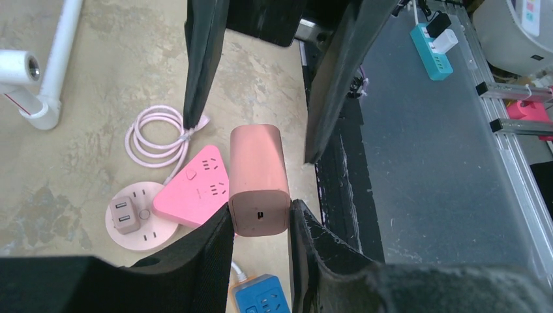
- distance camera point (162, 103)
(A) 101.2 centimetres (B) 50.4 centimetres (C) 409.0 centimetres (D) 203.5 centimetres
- (B)
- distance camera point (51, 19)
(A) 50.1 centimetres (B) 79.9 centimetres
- (A)
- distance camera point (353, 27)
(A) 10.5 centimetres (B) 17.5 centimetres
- (A)
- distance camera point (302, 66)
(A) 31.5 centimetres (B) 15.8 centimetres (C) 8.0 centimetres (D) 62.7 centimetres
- (D)
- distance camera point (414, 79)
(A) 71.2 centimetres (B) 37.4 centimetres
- (A)
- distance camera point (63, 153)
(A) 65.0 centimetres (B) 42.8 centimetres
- (B)
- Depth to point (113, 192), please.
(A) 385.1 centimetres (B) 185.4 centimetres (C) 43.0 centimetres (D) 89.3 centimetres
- (C)
